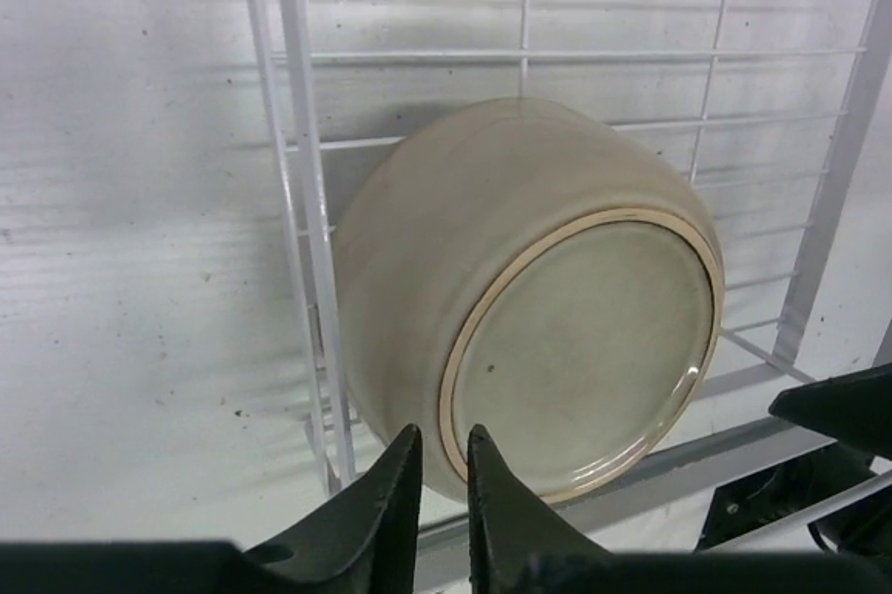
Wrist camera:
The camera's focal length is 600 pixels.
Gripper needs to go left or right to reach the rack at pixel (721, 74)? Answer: I'd say right.
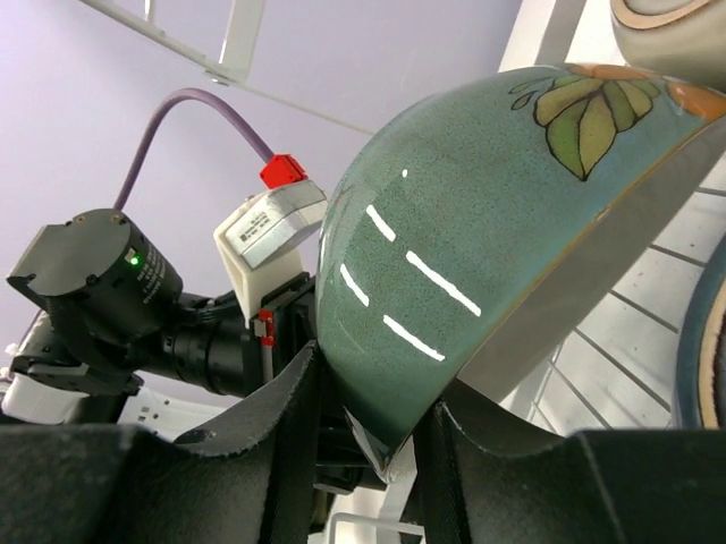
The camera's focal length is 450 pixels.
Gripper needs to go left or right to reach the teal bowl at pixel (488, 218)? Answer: I'd say right.
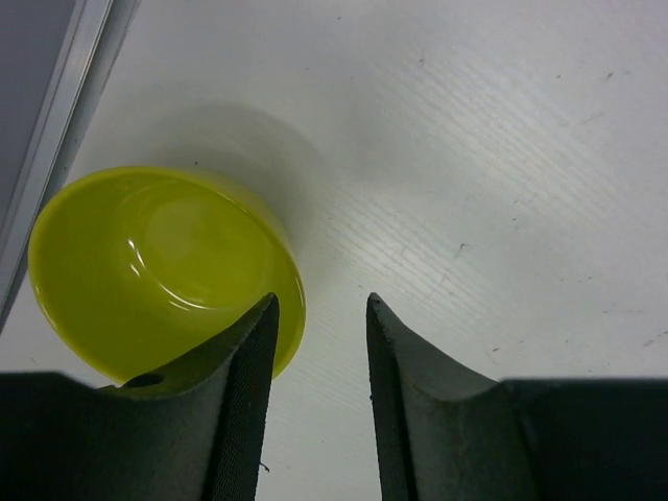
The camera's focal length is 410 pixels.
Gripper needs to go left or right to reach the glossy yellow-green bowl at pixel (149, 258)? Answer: I'd say left.
